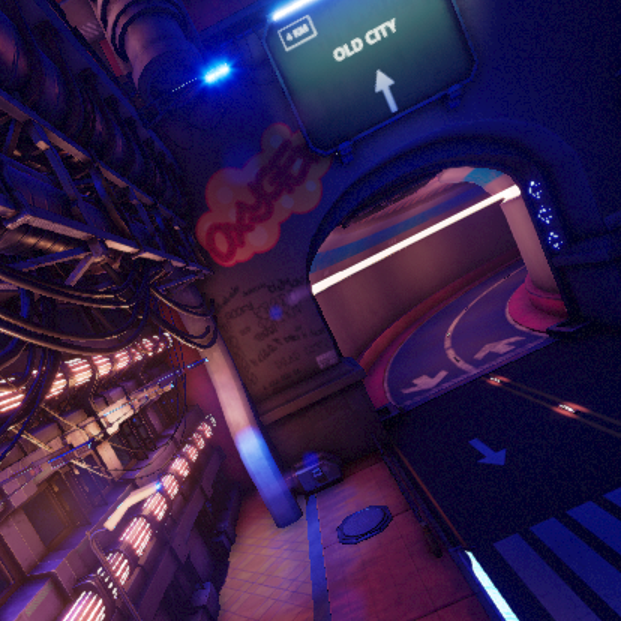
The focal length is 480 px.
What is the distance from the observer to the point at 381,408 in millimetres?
27379

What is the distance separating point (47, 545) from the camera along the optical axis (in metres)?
10.2

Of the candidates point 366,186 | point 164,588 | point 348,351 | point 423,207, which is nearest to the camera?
point 164,588

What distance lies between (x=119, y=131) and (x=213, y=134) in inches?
360

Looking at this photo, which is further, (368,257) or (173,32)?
(368,257)

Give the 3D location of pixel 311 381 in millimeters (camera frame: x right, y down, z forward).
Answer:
(-4, 3476, 22299)

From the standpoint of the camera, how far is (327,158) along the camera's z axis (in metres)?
22.3

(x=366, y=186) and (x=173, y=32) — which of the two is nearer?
(x=173, y=32)

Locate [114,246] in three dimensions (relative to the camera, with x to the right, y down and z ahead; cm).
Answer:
(-402, -123, 991)

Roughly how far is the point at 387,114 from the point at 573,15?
29.1ft

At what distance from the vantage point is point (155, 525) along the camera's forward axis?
12.6 metres

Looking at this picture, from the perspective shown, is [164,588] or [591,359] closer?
[164,588]

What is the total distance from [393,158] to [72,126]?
16983 mm

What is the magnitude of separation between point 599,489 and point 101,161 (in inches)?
611

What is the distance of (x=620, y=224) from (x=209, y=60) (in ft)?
63.5

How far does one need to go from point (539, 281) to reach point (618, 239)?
35.9 ft

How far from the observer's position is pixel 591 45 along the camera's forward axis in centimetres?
2272

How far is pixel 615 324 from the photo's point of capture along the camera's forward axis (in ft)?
79.0

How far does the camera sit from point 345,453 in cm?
2217

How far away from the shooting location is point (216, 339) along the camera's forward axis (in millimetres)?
20624

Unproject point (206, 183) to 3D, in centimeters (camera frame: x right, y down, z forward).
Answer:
(-468, -542, 2209)

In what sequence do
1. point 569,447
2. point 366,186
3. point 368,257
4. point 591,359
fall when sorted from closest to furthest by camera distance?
point 569,447
point 591,359
point 366,186
point 368,257

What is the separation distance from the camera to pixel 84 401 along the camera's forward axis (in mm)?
13981
